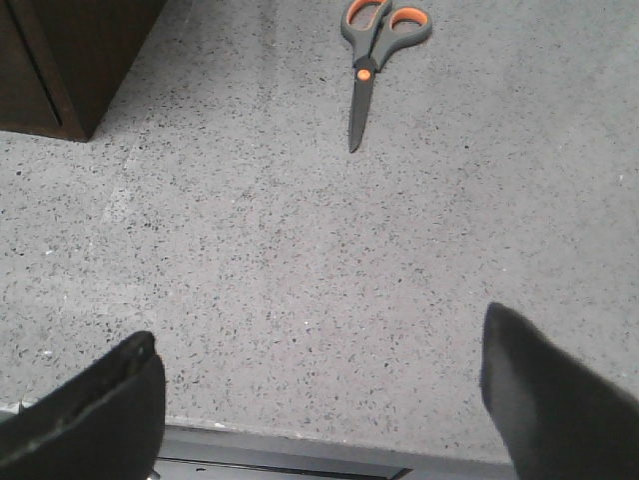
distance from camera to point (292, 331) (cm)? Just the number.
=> 27.1
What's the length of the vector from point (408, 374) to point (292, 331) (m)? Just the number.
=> 0.067
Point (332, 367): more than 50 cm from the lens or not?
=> No.
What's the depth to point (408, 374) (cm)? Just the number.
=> 26.4
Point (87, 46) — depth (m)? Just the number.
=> 0.312
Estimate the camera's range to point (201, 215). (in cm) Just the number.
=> 31.0
